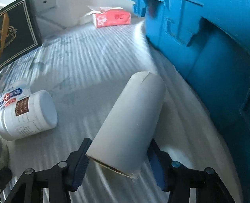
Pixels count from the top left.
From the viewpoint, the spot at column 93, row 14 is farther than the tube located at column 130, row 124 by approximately 20.8 centimeters.
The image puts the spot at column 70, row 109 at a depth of 13.6 centimeters.
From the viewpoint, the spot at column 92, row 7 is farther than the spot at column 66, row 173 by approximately 24.0 centimeters.
